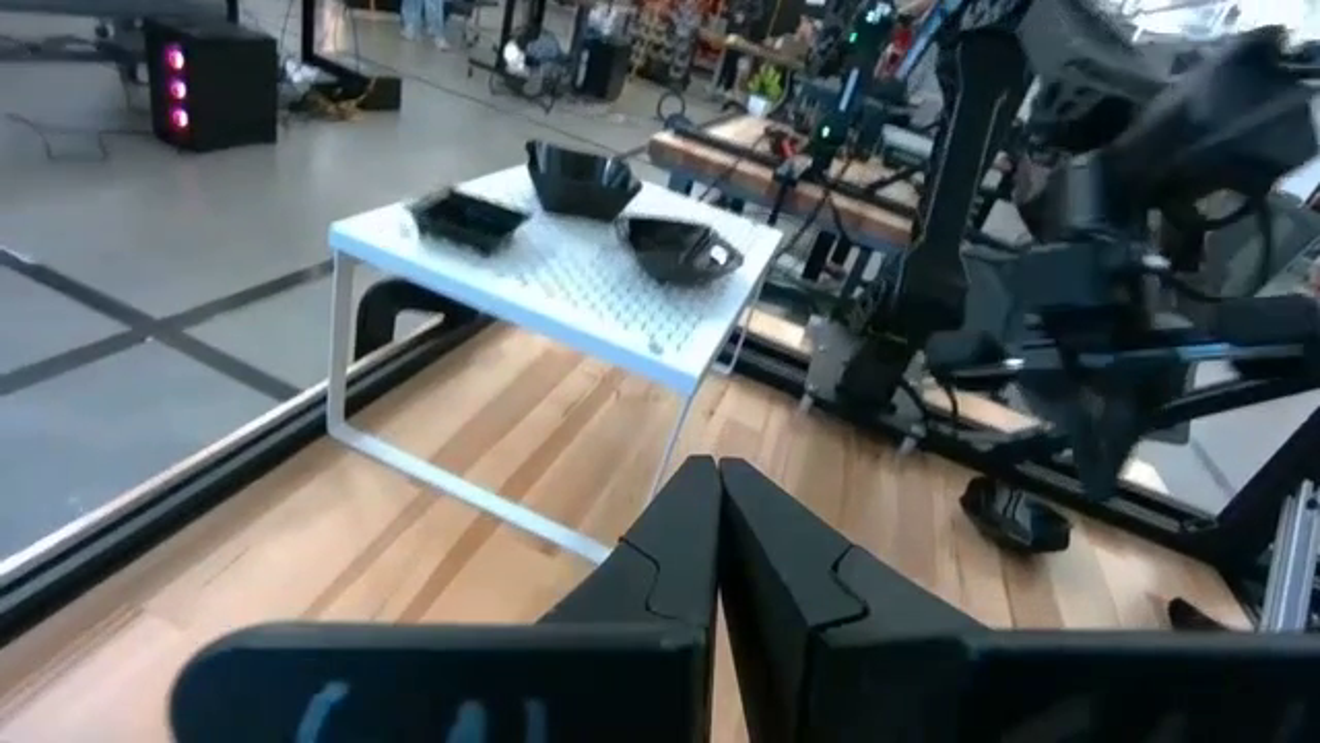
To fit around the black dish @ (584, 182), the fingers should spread 3.0 in.
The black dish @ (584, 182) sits 18.9 in from the camera.
